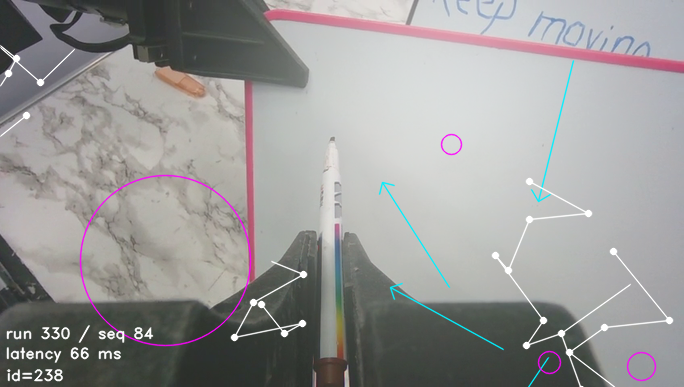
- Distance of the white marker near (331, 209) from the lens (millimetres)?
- Relative to the camera, the white marker near (331, 209) sits at a depth of 153 millimetres.
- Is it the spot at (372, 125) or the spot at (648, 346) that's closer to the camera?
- When the spot at (372, 125) and the spot at (648, 346) are compared by distance to the camera, the closer is the spot at (372, 125).
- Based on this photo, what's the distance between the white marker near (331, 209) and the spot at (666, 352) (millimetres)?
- The white marker near (331, 209) and the spot at (666, 352) are 321 millimetres apart.
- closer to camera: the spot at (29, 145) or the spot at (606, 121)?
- Looking at the spot at (29, 145) and the spot at (606, 121), what sits nearer the lens is the spot at (606, 121).
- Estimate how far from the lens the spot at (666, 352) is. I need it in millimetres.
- The spot at (666, 352) sits 282 millimetres from the camera.
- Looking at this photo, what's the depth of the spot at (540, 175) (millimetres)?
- In camera coordinates, the spot at (540, 175) has a depth of 235 millimetres.
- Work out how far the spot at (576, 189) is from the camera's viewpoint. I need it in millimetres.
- The depth of the spot at (576, 189) is 234 millimetres.
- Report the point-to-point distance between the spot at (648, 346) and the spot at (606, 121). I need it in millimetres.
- Straight-line distance, the spot at (648, 346) to the spot at (606, 121): 202 millimetres.
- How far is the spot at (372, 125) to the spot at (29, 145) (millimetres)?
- Measured point to point, the spot at (372, 125) and the spot at (29, 145) are 509 millimetres apart.
